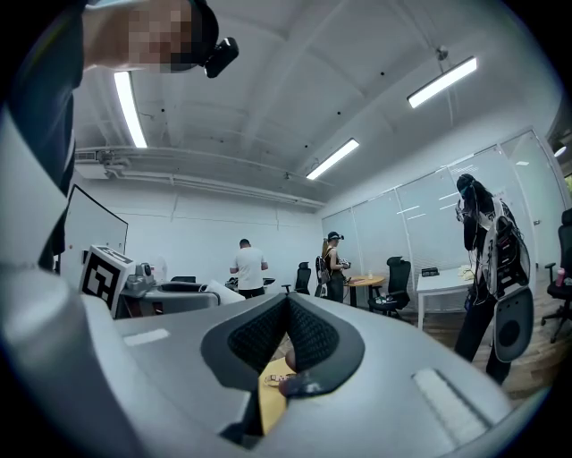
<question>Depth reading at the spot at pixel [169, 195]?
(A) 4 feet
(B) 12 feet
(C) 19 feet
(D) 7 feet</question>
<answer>D</answer>
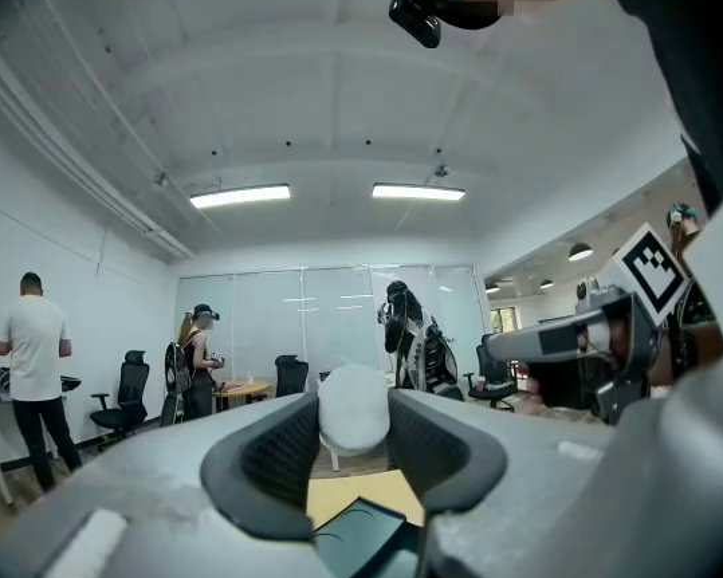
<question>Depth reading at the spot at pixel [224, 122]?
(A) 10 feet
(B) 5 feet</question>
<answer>B</answer>
